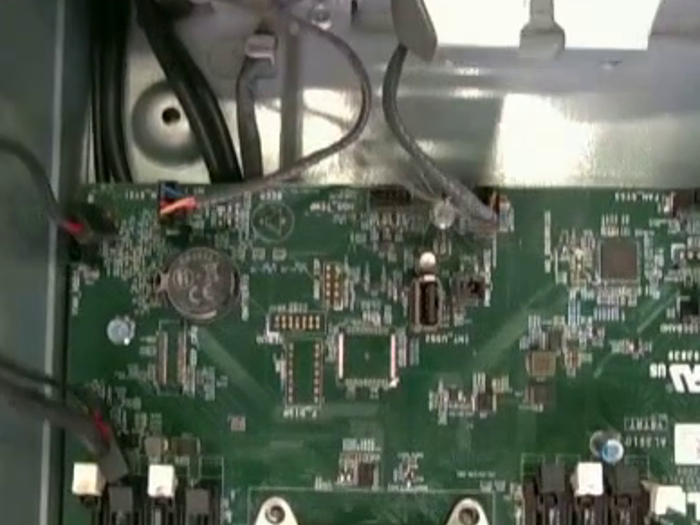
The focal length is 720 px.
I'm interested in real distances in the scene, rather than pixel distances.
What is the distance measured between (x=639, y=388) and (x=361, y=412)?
0.266ft

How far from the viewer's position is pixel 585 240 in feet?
0.69

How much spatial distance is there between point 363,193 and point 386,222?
11mm

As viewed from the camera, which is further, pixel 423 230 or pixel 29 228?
pixel 423 230

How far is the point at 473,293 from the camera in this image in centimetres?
20.7

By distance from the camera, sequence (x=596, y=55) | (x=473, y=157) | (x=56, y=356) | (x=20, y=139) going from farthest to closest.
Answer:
(x=473, y=157)
(x=56, y=356)
(x=20, y=139)
(x=596, y=55)

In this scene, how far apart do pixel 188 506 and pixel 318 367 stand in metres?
0.05

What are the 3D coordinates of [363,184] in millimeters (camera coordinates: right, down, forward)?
(4, -23, 213)

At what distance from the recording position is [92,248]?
21.0cm

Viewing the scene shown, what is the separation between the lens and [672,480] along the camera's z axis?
20.4cm

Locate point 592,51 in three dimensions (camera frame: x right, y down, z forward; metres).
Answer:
(0.045, -0.039, 0.136)

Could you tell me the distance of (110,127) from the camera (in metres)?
0.23

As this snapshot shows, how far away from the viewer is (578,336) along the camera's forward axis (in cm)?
20.9

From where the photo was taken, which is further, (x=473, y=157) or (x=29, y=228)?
(x=473, y=157)

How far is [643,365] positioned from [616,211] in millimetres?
46

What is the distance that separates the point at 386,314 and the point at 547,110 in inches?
3.32

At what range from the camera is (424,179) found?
219 millimetres

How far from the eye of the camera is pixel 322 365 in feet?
0.68

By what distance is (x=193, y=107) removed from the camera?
0.738 ft

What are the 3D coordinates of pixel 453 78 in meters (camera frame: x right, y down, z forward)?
(0.033, -0.058, 0.231)

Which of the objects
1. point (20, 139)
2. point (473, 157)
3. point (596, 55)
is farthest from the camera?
point (473, 157)

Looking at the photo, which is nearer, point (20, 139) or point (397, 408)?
point (20, 139)

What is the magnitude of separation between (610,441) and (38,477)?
0.16 meters
